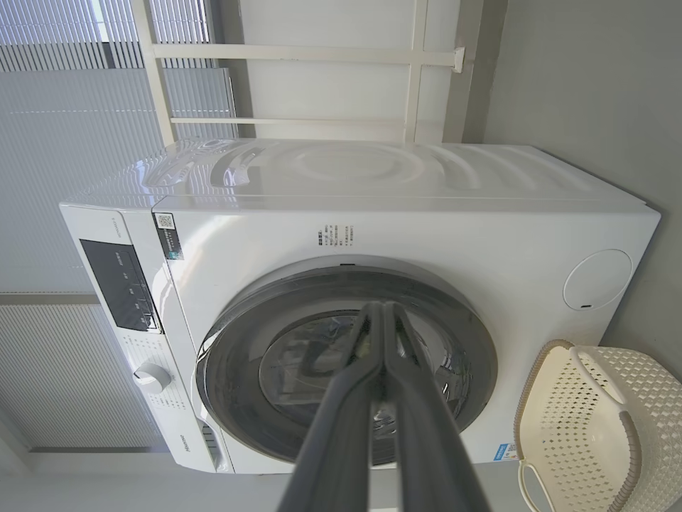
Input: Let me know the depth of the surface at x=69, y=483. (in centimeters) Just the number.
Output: 203.9
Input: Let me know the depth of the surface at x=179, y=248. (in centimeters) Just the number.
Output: 46.0
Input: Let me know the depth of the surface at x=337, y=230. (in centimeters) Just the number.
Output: 45.0
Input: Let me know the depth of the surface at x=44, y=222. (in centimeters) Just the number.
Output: 144.6
